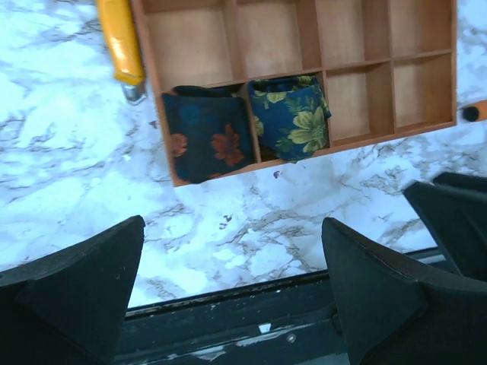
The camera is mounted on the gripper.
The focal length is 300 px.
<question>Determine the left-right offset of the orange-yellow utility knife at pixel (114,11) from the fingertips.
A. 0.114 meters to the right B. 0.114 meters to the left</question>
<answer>B</answer>
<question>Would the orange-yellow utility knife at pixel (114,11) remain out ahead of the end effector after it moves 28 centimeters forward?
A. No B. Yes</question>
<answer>A</answer>
